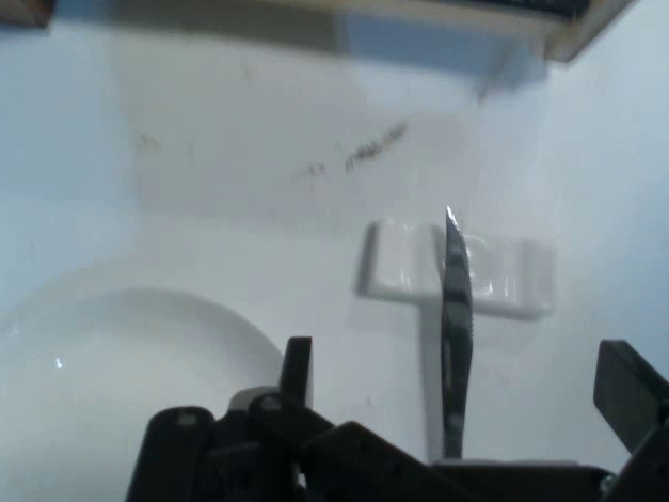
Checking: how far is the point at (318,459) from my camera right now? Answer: I'd estimate 11.1 centimeters.
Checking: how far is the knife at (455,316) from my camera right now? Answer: I'd estimate 33.4 centimeters.
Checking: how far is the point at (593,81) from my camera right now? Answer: I'd estimate 39.0 centimeters.
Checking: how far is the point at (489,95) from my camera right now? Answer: I'd estimate 38.2 centimeters.
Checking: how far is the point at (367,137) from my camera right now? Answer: I'd estimate 36.9 centimeters.
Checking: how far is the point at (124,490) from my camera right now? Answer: I'd estimate 31.7 centimeters.
